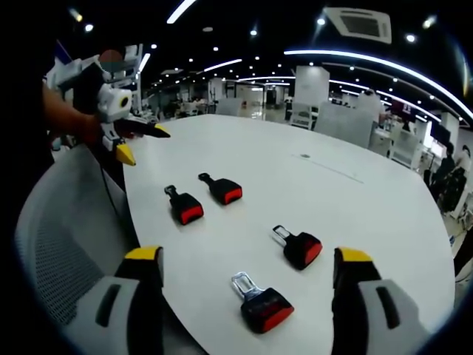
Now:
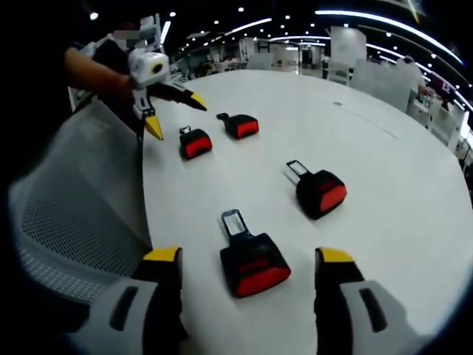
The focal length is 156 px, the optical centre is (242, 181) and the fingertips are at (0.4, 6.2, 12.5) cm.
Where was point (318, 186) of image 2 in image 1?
[303, 246]
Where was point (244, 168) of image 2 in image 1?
[237, 234]
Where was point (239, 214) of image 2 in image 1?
[246, 276]
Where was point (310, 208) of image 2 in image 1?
[297, 262]
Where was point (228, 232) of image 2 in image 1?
[241, 291]
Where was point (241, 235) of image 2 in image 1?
[252, 292]
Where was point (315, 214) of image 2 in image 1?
[301, 266]
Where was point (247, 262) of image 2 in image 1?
[264, 309]
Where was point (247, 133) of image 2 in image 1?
[232, 199]
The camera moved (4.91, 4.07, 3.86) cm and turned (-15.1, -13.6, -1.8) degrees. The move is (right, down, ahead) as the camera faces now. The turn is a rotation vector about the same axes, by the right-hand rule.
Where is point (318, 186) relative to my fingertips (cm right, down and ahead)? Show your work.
In image 1: (303, 246)
Lens distortion: too large to triangulate
Estimated depth ≈ 15.1 cm
Right of the camera ≈ 8.1 cm
Down from the camera ≈ 0.6 cm
From the fingertips = (right, down, depth) − fingertips = (8.1, 0.6, 15.1) − (0.4, 6.2, 12.5) = (7.7, -5.6, 2.6) cm
Between the fingers? no
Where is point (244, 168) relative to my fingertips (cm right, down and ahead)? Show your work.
In image 1: (237, 234)
Lens distortion: small
Without the rotation = (237, 234) rotated by (15.1, 13.6, 1.8) degrees = (273, 192)
Disparity in x = 273 − 244 = 29 px
Pixels from centre = 273 − 242 = 31 px
Depth = (focal length × move right − pixels from centre × move ahead) / disparity = (156 × 4.91 − 31 × 3.86) / 29 = (765.96 − 119.66) / 29 = 646.3 / 29 = 22.3 cm
Right of the camera = (x − centre x) × depth / focal length = (244 − 242) × 22.3 / 156 = 0.3 cm
Down from the camera = (y − centre y) × depth / focal length = (168 − 181) × 22.3 / 156 = -1.9 cm
From the fingertips = (right, down, depth) − fingertips = (0.3, -1.9, 22.3) − (0.4, 6.2, 12.5) = (-0.1, -8.1, 9.8) cm
Between the fingers? no
